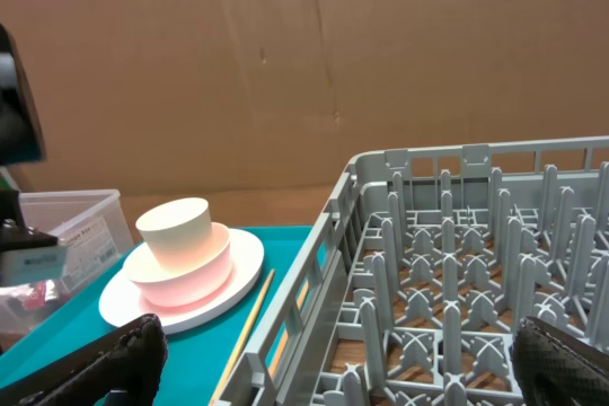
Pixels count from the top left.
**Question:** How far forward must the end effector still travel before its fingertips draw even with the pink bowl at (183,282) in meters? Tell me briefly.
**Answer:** 0.231m more.

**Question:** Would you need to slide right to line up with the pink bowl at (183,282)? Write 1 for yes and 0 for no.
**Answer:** 0

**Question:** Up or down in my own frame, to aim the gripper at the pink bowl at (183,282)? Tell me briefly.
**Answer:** It's down in the gripper's frame.

